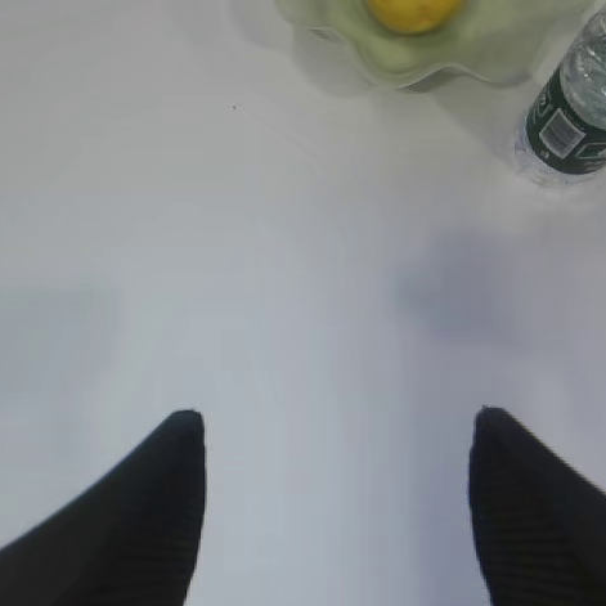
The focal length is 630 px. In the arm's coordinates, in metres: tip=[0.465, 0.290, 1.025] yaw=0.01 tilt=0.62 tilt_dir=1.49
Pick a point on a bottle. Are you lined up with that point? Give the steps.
Bottle: at (602, 91)
Spot straight below the gripper: (302, 452)
Gap right in the image ~ 0.144 m
Gap up in the image ~ 0.177 m
Image right, in the arm's axes = (cos(yaw), sin(yaw)) = (cos(0.01), sin(0.01)) = (1.000, 0.010)
Image up, in the arm's axes = (-sin(yaw), cos(yaw)) = (-0.010, 1.000)
Move = gap right * image right + gap up * image up = 0.144 * (1.000, 0.010) + 0.177 * (-0.010, 1.000) = (0.142, 0.178) m
New position = tip + move = (0.465, 0.290) + (0.142, 0.178) = (0.607, 0.468) m
Length of the move = sqrt(0.142**2 + 0.178**2) = 0.228 m
Lined up (within 0.02 m)? 0.228 >= 0.02, so no
